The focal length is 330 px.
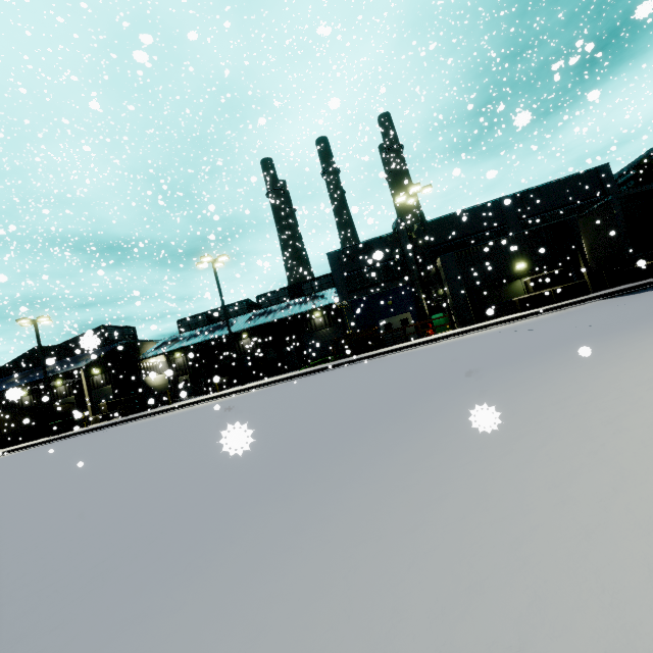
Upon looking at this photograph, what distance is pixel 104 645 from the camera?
1.29 meters

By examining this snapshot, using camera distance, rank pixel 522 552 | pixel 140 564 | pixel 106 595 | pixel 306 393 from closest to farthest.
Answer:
pixel 522 552 < pixel 106 595 < pixel 140 564 < pixel 306 393

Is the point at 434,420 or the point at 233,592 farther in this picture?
the point at 434,420

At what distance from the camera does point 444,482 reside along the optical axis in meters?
1.88

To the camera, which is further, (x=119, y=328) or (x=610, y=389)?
(x=119, y=328)

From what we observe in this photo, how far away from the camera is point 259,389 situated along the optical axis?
1852 cm

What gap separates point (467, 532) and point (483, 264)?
74.9 feet

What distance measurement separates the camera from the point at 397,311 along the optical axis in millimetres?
30156

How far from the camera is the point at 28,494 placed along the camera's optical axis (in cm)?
509

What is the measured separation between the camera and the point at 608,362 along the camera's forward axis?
357 centimetres

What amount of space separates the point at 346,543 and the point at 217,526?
985mm

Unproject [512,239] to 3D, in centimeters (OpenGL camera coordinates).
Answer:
(1210, 567, -2122)

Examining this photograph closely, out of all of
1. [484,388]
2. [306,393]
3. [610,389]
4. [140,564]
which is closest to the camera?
[140,564]

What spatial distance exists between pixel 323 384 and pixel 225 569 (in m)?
9.04

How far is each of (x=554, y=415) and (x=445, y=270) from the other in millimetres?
20638

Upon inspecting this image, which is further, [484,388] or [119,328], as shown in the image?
[119,328]

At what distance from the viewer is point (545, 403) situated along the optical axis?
2.79 m

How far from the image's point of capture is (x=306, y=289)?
42.5 metres

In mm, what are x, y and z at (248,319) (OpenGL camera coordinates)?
(-8913, 757, -37281)

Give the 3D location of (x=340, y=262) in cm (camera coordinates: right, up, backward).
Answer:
(132, 610, -3125)

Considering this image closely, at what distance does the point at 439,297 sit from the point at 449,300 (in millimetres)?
4294

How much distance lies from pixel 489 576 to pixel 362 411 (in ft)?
11.1

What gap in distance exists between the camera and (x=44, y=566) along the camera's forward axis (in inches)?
86.4
